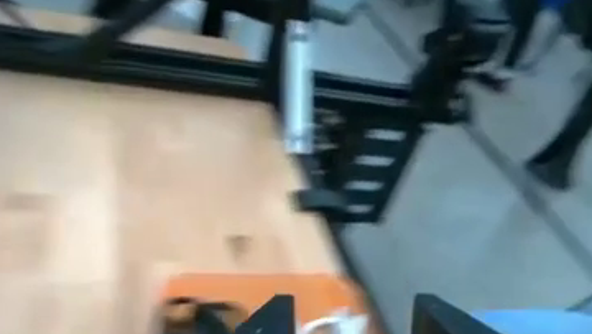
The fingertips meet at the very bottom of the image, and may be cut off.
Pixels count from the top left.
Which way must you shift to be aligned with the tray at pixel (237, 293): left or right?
left
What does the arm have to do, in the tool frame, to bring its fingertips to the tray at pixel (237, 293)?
5.1 cm to the left, 8.9 cm down, 18.8 cm forward
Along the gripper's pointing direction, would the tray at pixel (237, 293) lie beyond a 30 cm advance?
No
